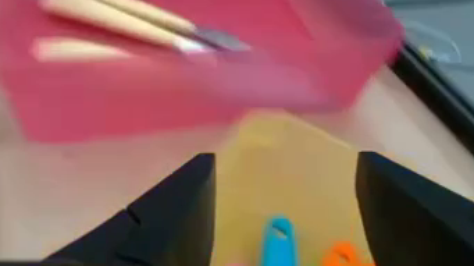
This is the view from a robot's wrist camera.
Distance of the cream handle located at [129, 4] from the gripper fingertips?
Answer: 26.3 centimetres
